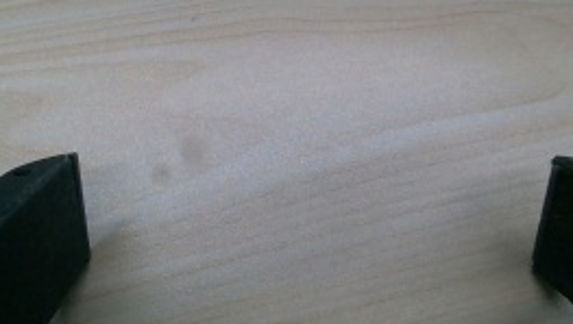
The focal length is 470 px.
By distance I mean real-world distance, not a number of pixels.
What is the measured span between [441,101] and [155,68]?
0.07 metres

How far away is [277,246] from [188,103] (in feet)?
0.14

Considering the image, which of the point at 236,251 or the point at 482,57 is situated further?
the point at 482,57

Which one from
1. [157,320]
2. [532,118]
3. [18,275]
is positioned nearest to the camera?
[18,275]

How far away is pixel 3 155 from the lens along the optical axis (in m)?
0.11

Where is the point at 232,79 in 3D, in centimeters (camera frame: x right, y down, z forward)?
(-1.4, -2.1, 11.7)

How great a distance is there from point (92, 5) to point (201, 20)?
0.03 meters

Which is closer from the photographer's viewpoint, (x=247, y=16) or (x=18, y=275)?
(x=18, y=275)

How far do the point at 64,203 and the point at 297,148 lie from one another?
0.05 meters

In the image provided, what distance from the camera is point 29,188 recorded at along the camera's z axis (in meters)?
0.07

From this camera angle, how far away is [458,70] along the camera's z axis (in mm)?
121

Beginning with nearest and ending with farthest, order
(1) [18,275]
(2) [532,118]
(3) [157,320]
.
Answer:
(1) [18,275] < (3) [157,320] < (2) [532,118]

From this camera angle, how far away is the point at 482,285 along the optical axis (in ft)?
0.32

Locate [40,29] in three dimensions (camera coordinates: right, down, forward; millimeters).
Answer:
(-66, -36, 123)

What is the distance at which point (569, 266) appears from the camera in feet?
0.27

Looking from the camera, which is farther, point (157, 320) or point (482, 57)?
point (482, 57)

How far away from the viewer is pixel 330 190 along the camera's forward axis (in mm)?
105

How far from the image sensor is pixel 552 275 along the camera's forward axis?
3.62 inches

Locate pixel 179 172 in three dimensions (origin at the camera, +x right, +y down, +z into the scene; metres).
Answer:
(-0.024, 0.002, 0.106)

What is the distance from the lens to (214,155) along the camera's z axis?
0.355 ft

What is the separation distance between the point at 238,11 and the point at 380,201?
64mm

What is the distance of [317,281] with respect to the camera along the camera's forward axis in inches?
3.81
